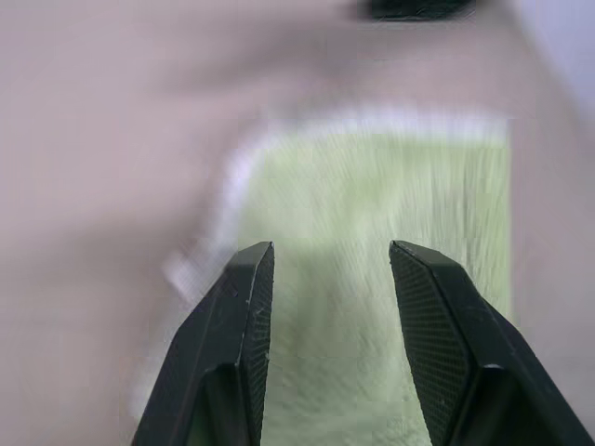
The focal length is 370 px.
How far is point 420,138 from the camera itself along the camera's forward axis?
0.219 meters

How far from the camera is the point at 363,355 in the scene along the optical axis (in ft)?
0.492

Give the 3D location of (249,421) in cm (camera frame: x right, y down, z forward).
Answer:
(-0.9, 3.6, 6.6)

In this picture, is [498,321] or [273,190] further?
[273,190]

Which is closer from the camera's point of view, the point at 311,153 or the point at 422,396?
the point at 422,396

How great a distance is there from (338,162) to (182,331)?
157 millimetres

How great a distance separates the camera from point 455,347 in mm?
64

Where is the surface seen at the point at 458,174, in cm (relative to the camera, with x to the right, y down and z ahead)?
(9.1, -2.8, 20.6)

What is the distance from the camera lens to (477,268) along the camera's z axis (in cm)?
17.6

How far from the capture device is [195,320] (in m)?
0.068

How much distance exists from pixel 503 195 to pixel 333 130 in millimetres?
102

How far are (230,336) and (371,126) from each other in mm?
186

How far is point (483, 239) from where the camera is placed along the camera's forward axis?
18.4 centimetres

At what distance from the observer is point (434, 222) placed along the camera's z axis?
0.189 meters

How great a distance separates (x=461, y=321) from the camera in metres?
0.065

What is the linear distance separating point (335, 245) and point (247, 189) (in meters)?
0.059

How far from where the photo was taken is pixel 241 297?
71 millimetres

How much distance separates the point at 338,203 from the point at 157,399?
148mm

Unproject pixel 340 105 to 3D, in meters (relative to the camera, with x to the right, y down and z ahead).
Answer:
(0.027, -0.076, 0.232)

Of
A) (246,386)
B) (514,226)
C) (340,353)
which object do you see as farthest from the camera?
(514,226)

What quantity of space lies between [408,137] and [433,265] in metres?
0.158

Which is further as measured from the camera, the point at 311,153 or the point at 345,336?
the point at 311,153

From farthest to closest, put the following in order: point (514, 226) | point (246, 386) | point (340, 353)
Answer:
point (514, 226), point (340, 353), point (246, 386)
